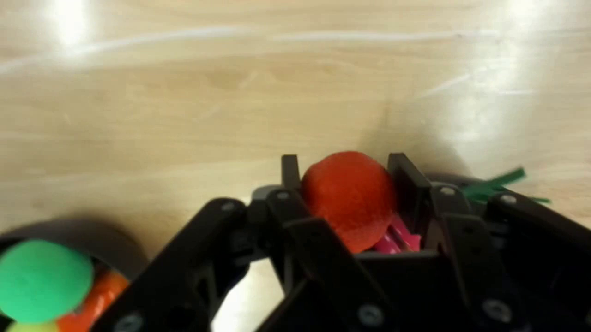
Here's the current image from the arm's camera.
Of the two, point column 354, row 38 and the red ball near column 348, row 198, the one nearest the camera is the red ball near column 348, row 198.
The camera depth at point column 146, row 195 is 30.9 centimetres.
The camera is separated from point column 50, row 85 by 27.0 centimetres.
Point column 105, row 17 lies at roughly 25.1 centimetres from the camera.
From the lens, point column 322, row 17 is about 25.2 centimetres away.
Point column 398, row 264 lies at roughly 9.1 centimetres from the camera.
Measured point to point, the red ball near column 348, row 198 and point column 485, row 67 are 20.3 centimetres apart.
The distance separating point column 354, row 38 and point column 398, row 264 is roughly 20.9 centimetres.
